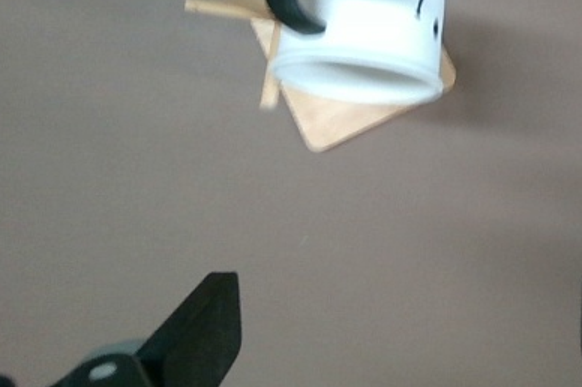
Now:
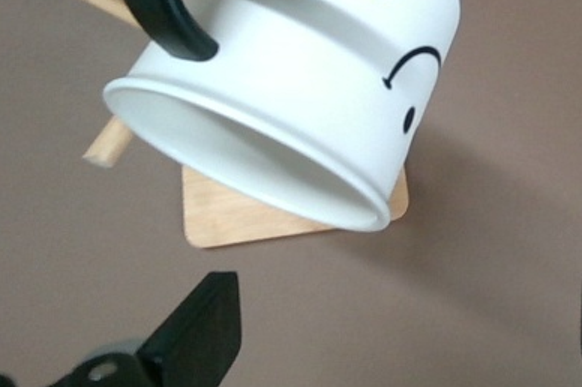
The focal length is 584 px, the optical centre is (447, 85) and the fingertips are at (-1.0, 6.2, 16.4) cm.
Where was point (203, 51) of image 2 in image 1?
[320, 29]
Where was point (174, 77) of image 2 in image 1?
[306, 47]
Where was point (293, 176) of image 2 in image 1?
[378, 81]
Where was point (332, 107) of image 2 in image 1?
[393, 36]
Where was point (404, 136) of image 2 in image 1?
[437, 37]
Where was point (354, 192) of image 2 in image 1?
[416, 80]
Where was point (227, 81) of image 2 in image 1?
[335, 41]
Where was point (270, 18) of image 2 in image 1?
out of view
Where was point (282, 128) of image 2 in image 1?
[373, 55]
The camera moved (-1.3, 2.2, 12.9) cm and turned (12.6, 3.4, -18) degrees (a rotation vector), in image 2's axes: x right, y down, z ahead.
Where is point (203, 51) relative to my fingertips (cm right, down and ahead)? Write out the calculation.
In image 1: (320, 29)
Lens distortion: small
With the camera's turn undone = (320, 29) rotated by (-12.6, -3.4, 18) degrees = (288, 113)
Shift in x = 288 - 203 = 85 px
Pixels from centre = 288 - 447 = -159 px
Depth = (focal length · move right - pixels from centre · move ahead) / shift = (584 · (-1.3) - (-159) · 12.9) / 85 = (-759.2 - (-2051.1)) / 85 = 1291.9 / 85 = 15.2 cm
Right of the camera = (x - centre x) · depth / focal length = (203 - 447) · 15.2 / 584 = -6.4 cm
Down from the camera = (y - centre y) · depth / focal length = (51 - 85) · 15.2 / 584 = -0.9 cm
From the fingertips = (right, down, depth) - fingertips = (-6.4, -0.9, 15.2) - (-1.0, 6.2, 16.4) = (-5.4, -7.1, -1.2) cm
Would the fingertips close on that exact spot? no
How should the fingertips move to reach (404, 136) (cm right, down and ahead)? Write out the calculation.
In image 1: (437, 37)
Lens distortion: small, but there's too little parallax to triangulate reliably
Estimated depth ≈ 18.5 cm
Right of the camera = (x - centre x) · depth / focal length = (404 - 447) · 18.5 / 584 = -1.4 cm
Down from the camera = (y - centre y) · depth / focal length = (136 - 85) · 18.5 / 584 = 1.6 cm
From the fingertips = (right, down, depth) - fingertips = (-1.4, 1.6, 18.5) - (-1.0, 6.2, 16.4) = (-0.4, -4.6, 2.1) cm
Would the fingertips close on that exact spot? no
